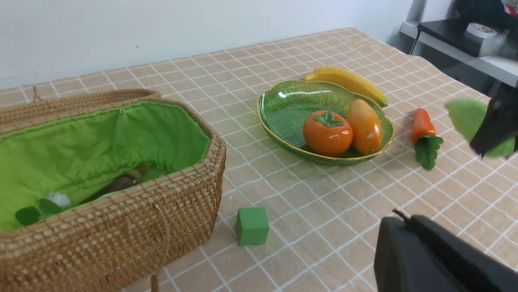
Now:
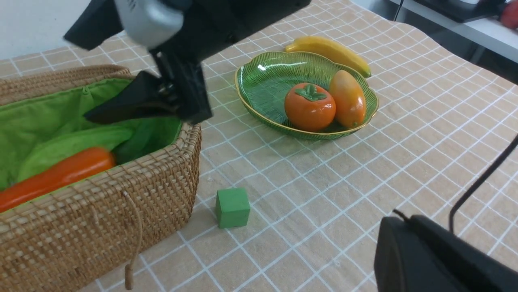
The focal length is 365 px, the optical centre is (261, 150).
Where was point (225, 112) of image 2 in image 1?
[246, 136]
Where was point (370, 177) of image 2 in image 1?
[386, 202]
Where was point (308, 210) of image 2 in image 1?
[325, 232]
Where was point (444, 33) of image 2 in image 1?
[459, 67]
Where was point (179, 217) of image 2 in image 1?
[202, 233]
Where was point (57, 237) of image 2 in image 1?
[93, 244]
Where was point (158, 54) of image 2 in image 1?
moved
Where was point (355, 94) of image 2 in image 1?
[372, 122]
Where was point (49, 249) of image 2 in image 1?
[85, 255]
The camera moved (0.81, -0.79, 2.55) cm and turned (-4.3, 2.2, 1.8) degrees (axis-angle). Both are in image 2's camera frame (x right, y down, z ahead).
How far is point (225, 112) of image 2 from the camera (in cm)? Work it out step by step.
In image 1: (246, 136)
Lens distortion: small
Corrected for the turn = (246, 136) rotated by (4.3, -2.2, -1.8) degrees = (231, 109)
Parallax in x = 231 - 225 = 6 px, too small to triangulate
Estimated depth ≈ 63.1 cm
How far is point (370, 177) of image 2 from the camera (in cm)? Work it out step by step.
In image 1: (386, 202)
Lens distortion: small
Corrected for the turn = (386, 202) rotated by (4.3, -2.2, -1.8) degrees = (371, 170)
Parallax in y = 170 - 177 = -7 px, too small to triangulate
Estimated depth ≈ 56.9 cm
